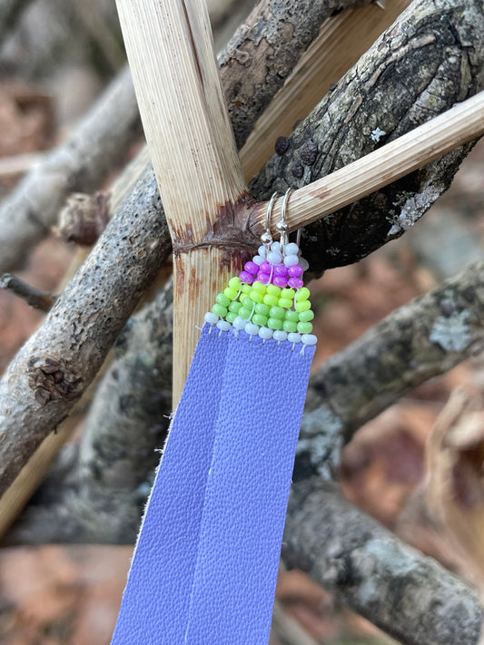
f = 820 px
The depth of the silver ear wire located at (282, 222) is one hundred fifty-nine millimetres.
When point (315, 532) and point (270, 219) are compared by distance to the camera, the closer is point (270, 219).
Seen from the camera, the row of beads located at (262, 330) lies at a depth of one hundred sixty-two millimetres.
The estimated depth of point (171, 530) from the camera is one hundred sixty-four millimetres.
Taking depth into account, point (270, 219) and the row of beads located at (262, 330) are twenty-two millimetres apart.
The estimated depth of point (276, 183) from the camera is one hundred seventy-six millimetres.
